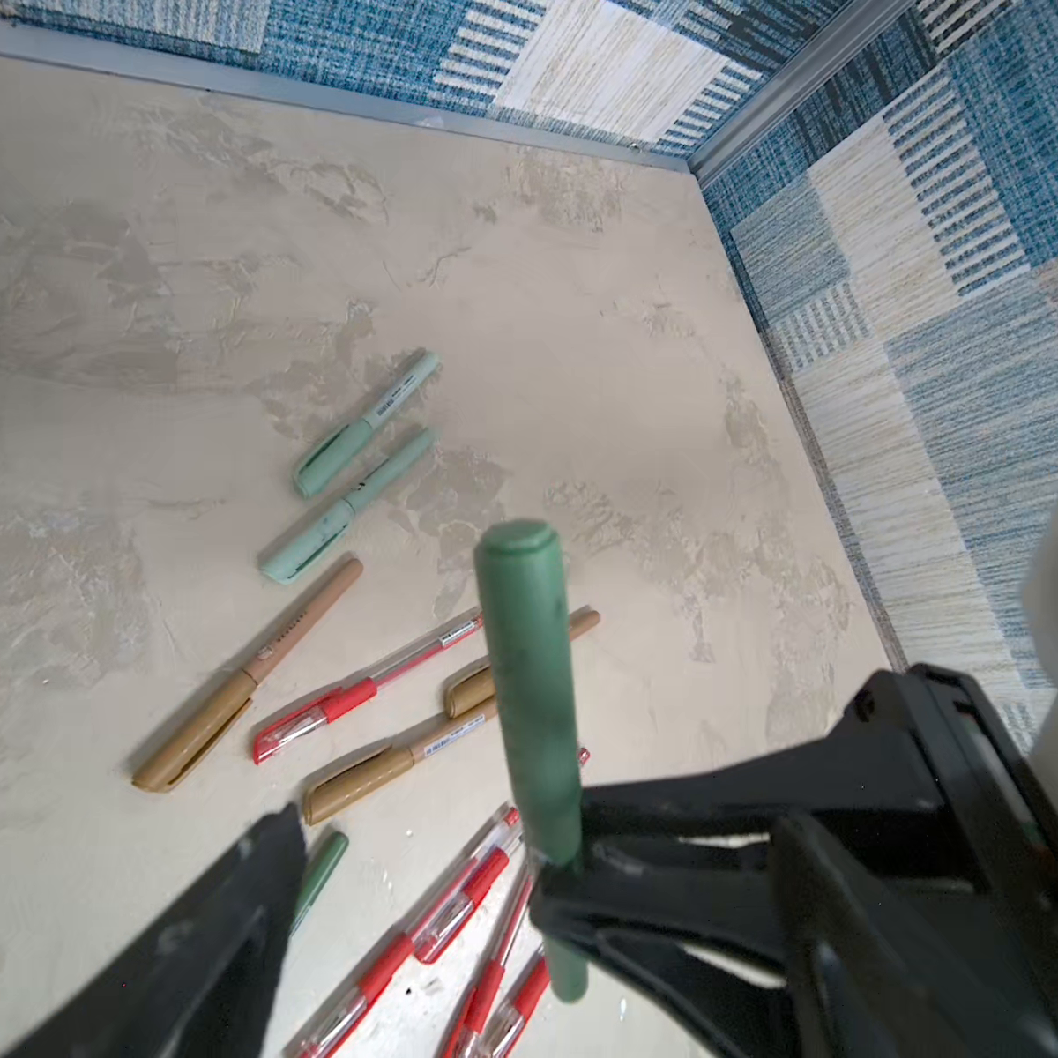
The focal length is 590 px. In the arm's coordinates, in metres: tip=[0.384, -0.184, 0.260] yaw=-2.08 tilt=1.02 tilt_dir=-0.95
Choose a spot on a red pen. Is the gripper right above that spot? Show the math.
Red pen: at (344, 699)
Spot straight below the gripper: (230, 812)
Offset right in the picture ≈ 0.044 m
Offset up in the picture ≈ 0.050 m
Picture right, in the arm's axes = (cos(yaw), sin(yaw)) = (cos(-2.08), sin(-2.08)) = (-0.487, -0.873)
Picture up, in the arm's axes = (-sin(yaw), cos(yaw)) = (0.873, -0.487)
Move = offset right × picture right + offset up × picture up = 0.044 × (-0.487, -0.873) + 0.050 × (0.873, -0.487) = (0.022, -0.063) m
New position = tip + move = (0.384, -0.184) + (0.022, -0.063) = (0.406, -0.247) m
Length of the move = √(0.022² + (-0.063)²) = 0.067 m
Lined up (within 0.02 m)? 0.067 ≥ 0.02, so no
